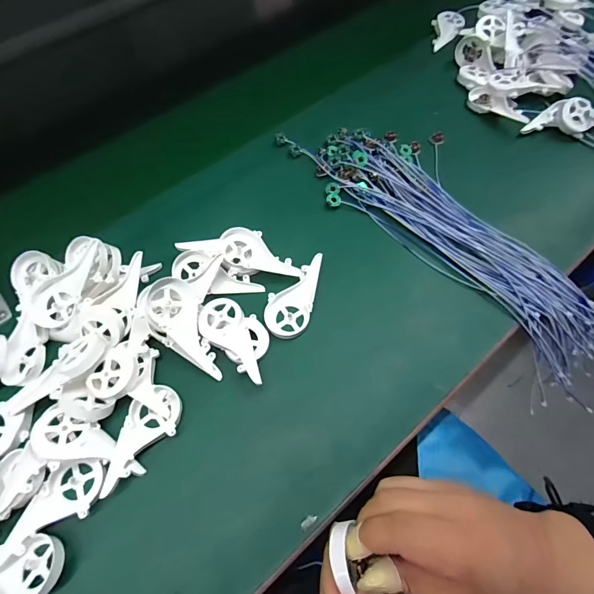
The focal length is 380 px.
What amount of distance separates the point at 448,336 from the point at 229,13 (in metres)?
1.325

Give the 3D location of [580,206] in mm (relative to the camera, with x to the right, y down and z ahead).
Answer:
(359, -114, 483)

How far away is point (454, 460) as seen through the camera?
0.485m

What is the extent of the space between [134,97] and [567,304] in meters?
1.415

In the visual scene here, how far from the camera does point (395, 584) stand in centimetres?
23.8

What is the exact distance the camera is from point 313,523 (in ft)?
1.007

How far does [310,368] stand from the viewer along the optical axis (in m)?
0.379

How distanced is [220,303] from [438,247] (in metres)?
0.246

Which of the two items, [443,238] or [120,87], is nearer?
[443,238]

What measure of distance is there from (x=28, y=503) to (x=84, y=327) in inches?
5.82

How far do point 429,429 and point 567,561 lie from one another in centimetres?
28.7

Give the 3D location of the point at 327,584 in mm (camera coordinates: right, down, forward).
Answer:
(20, 181, 242)

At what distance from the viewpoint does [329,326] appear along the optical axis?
1.321 ft

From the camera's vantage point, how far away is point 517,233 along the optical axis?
0.532 metres

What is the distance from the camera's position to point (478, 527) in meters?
0.234

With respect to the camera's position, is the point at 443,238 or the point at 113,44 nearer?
the point at 443,238

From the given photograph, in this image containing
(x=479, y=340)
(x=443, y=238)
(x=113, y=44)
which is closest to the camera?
(x=479, y=340)

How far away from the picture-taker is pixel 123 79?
1261mm

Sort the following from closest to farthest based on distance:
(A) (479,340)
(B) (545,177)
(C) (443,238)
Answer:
(A) (479,340), (C) (443,238), (B) (545,177)

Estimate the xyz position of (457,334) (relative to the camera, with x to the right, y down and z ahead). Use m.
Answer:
(0.166, 0.039, 0.395)

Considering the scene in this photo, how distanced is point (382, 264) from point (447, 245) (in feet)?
0.243

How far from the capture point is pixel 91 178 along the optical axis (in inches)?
20.30

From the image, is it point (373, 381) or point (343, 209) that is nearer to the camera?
point (373, 381)
